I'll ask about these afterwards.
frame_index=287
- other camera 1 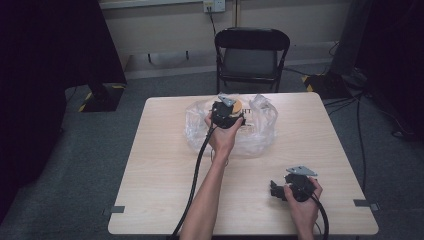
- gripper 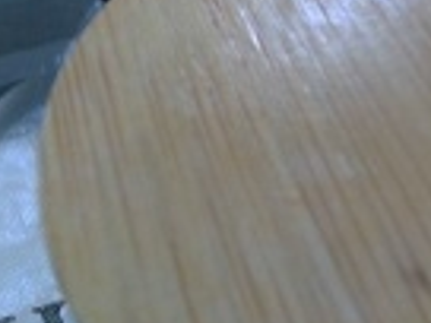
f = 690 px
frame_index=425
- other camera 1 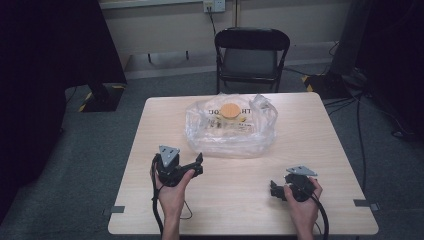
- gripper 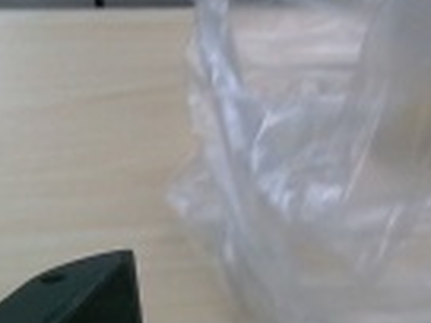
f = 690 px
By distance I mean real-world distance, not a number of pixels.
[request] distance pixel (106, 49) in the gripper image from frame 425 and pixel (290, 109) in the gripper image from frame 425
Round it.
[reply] Approximately 10 inches.
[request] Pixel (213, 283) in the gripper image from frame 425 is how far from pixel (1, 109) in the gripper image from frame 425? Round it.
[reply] Approximately 7 inches.
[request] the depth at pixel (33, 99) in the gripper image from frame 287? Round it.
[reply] Approximately 8 inches.
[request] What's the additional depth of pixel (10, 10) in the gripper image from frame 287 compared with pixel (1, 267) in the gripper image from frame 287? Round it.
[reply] Approximately 63 inches.
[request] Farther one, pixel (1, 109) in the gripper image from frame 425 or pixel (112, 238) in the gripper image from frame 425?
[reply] Pixel (1, 109) in the gripper image from frame 425.
